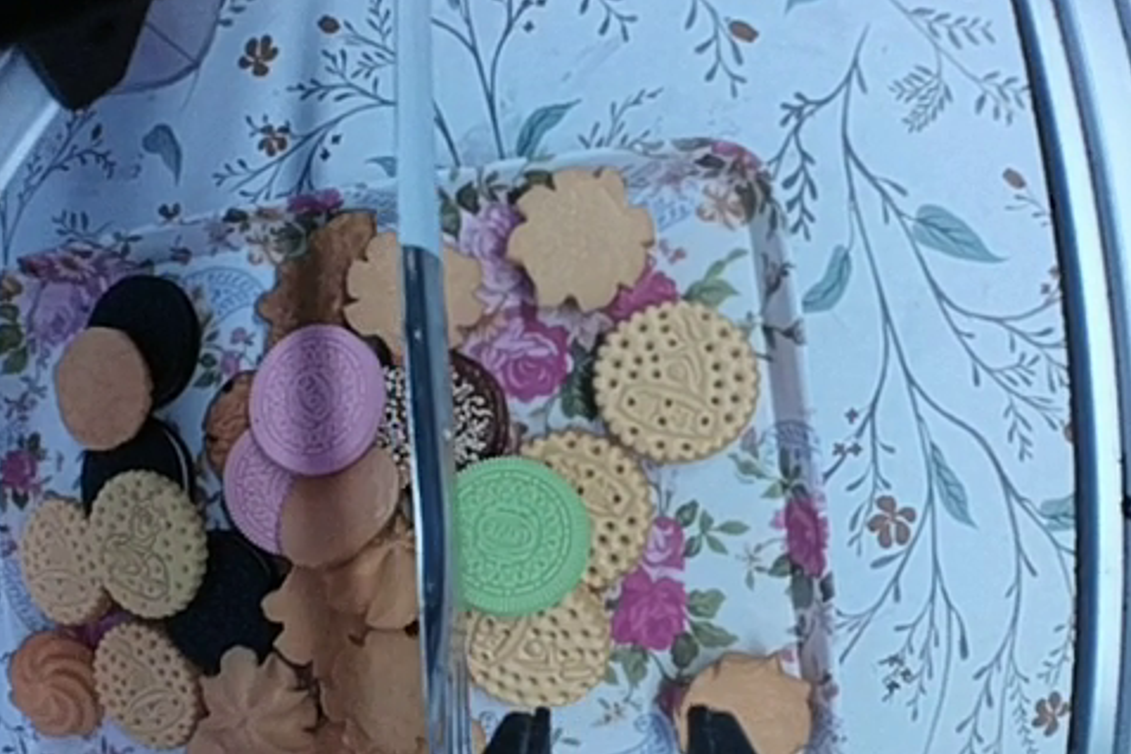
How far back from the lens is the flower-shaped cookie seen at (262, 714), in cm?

21.1

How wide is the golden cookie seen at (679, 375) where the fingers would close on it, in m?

0.046

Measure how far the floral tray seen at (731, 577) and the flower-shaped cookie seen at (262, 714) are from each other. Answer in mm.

150

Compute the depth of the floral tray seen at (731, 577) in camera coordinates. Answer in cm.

23.4

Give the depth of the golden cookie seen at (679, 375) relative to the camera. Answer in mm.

231

